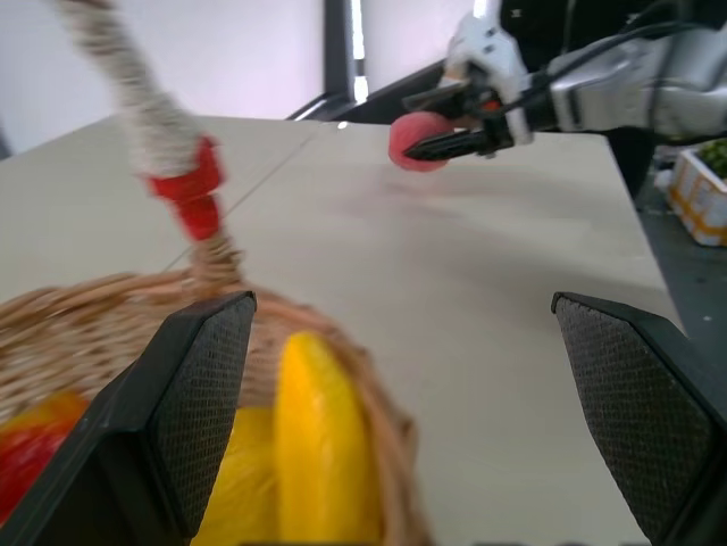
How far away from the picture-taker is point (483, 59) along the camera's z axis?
14.50 inches

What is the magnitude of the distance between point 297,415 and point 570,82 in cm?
33.3

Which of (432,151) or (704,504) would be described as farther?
(432,151)

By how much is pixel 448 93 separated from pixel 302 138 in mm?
278

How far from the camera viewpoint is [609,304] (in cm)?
8.4

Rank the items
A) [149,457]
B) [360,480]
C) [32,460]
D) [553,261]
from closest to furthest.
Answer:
1. [149,457]
2. [360,480]
3. [32,460]
4. [553,261]

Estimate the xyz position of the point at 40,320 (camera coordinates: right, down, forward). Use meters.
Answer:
(-0.137, 0.020, 0.189)

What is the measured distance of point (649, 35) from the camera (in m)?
0.321

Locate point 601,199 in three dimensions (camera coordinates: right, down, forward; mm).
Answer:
(231, -72, 435)

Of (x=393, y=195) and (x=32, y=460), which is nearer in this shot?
(x=32, y=460)

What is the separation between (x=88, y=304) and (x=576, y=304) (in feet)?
0.631

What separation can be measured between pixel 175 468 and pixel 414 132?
42.1 cm

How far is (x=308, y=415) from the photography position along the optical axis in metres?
0.133

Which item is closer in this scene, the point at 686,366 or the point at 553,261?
the point at 686,366

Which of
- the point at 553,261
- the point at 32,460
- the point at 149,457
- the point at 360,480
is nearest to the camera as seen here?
the point at 149,457

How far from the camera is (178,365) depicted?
0.218 ft

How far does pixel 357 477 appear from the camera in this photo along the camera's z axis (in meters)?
0.125

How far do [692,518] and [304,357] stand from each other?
107mm

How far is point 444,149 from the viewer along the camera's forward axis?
1.403 feet

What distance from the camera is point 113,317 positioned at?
0.199 meters

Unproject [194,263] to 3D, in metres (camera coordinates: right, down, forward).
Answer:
(-0.066, -0.004, 0.176)

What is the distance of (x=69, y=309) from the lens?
0.192 meters

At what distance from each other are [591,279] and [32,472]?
35.0 centimetres
